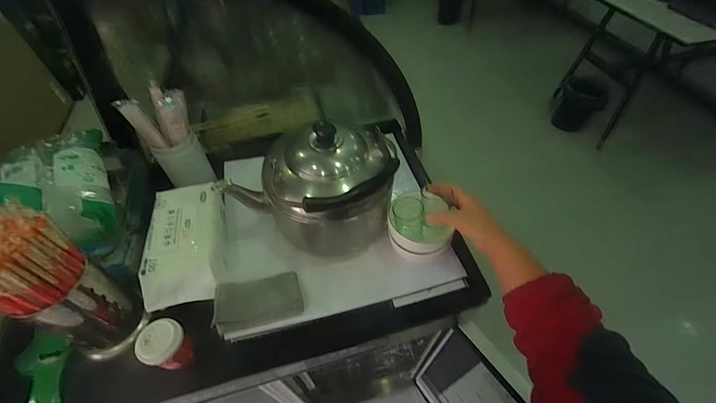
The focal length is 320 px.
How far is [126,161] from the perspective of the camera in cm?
68.3

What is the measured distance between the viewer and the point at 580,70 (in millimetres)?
2265

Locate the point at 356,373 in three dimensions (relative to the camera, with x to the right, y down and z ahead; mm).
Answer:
(-4, 599, 1118)

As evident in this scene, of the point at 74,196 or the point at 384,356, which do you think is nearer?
the point at 74,196

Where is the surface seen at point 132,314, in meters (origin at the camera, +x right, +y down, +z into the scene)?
(-0.369, 0.185, 0.524)

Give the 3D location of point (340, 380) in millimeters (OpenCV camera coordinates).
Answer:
(-72, 725, 1295)

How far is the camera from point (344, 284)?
696 millimetres

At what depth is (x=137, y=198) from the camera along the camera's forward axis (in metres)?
0.703

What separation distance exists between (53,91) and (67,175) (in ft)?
7.415

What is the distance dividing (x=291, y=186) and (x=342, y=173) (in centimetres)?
8.9

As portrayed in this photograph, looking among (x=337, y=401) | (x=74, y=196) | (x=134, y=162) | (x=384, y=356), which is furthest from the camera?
(x=337, y=401)

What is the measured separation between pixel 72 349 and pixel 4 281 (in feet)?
0.741

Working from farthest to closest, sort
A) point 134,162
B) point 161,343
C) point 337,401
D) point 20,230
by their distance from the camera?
point 337,401, point 134,162, point 161,343, point 20,230

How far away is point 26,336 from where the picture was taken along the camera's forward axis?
0.490 meters

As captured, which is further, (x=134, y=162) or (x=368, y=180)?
(x=134, y=162)

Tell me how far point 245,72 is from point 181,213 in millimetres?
770

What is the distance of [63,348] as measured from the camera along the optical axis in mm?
495

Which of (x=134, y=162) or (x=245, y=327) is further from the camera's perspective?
(x=134, y=162)

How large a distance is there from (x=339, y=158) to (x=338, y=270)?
10.89 inches

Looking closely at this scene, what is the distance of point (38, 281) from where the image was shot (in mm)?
364

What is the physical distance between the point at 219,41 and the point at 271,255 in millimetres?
925

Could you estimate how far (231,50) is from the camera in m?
1.152

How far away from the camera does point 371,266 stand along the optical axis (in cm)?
68.6
